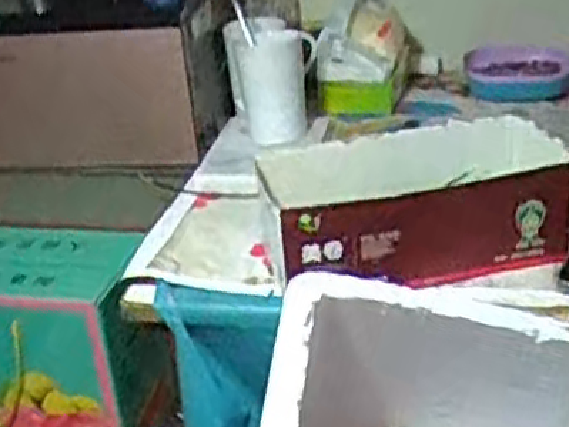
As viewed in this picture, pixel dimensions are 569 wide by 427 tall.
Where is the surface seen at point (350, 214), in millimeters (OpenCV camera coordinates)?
(52, 1, 754)

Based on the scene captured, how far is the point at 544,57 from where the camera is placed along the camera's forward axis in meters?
1.198

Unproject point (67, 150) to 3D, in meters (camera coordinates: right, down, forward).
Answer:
(-0.246, -0.071, 1.064)

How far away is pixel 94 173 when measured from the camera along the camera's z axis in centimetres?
107.0

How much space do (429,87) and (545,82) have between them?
0.145 meters

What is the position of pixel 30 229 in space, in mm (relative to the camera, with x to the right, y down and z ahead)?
(-303, 19, 1114)

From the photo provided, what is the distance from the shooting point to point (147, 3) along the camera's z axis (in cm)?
109.2

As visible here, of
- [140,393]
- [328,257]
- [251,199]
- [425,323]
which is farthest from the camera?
[140,393]

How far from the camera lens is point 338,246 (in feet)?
2.502

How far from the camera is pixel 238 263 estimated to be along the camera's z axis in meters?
0.863

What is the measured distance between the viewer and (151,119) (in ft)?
3.295

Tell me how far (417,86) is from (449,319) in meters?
0.496

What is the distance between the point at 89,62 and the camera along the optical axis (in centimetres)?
97.8

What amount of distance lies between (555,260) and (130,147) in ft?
1.568

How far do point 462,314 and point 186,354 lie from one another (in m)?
0.269

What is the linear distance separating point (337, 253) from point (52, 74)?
42.1cm

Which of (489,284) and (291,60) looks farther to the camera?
(291,60)

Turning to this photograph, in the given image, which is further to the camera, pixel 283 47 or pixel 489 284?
pixel 283 47

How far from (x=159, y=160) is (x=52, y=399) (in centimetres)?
29.1

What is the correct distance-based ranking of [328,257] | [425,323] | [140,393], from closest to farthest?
1. [425,323]
2. [328,257]
3. [140,393]

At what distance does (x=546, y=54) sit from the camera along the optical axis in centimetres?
119.5

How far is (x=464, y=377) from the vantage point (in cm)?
75.5
